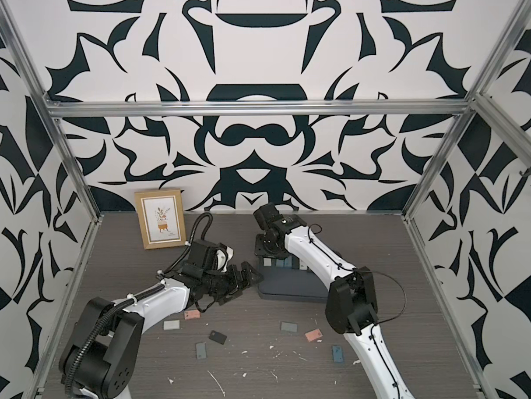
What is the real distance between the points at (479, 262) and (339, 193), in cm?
48.5
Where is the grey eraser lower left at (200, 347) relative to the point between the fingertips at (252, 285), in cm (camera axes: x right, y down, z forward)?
-14.1, 16.9, 0.1
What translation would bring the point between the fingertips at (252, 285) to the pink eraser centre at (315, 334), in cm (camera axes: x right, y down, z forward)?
17.8, 13.9, 2.9
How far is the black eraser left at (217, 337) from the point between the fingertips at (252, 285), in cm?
18.0
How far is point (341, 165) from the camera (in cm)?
113.1
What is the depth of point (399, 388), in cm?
67.1
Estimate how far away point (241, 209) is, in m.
1.248
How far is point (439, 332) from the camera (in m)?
0.969
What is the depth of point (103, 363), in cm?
47.9
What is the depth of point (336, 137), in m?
1.044
